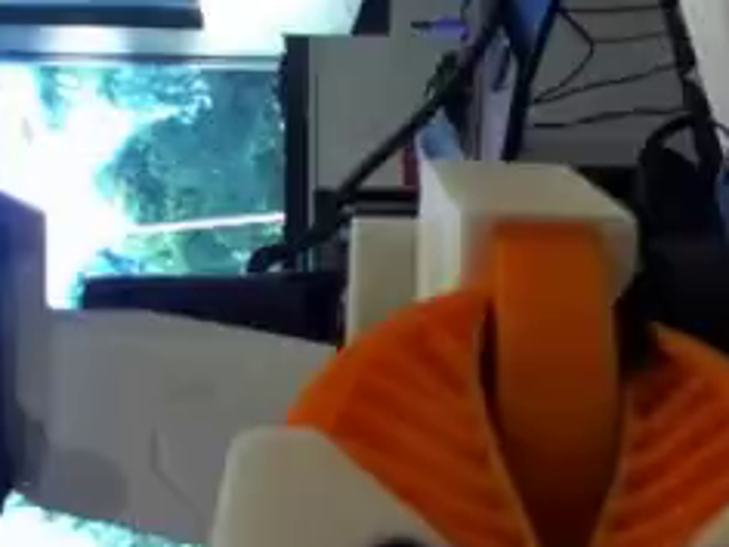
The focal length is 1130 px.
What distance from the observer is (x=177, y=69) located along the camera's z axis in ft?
12.77

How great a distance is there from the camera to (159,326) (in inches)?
12.10

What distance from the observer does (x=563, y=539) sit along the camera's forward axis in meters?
0.16

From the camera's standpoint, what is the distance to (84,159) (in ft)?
12.39

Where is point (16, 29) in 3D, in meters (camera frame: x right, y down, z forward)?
(-1.101, -0.789, 3.871)

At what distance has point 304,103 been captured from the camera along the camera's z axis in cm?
304.2

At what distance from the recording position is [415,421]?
6.52 inches

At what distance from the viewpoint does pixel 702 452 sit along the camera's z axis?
157 millimetres

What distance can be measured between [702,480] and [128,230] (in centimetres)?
362.3

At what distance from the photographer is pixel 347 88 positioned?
2939 millimetres

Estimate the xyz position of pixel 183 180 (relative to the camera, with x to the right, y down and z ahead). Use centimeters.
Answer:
(-56.3, -29.6, 374.9)

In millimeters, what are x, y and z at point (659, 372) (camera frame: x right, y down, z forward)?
(45, 15, 169)

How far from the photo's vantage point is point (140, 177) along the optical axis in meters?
3.75
